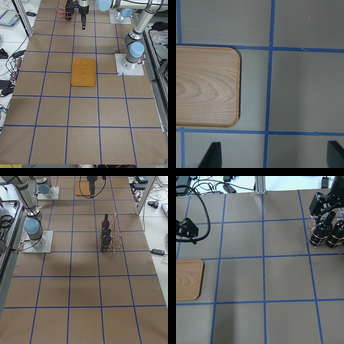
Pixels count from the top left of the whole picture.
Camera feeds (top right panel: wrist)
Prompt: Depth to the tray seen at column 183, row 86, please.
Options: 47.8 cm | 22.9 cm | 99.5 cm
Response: 47.8 cm

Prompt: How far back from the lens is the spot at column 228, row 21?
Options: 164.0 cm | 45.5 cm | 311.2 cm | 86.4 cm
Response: 45.5 cm

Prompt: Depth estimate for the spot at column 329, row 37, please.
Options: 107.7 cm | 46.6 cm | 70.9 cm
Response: 46.6 cm

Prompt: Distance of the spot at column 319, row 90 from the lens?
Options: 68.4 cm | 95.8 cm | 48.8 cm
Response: 48.8 cm

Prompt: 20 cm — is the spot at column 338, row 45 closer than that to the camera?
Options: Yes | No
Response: No

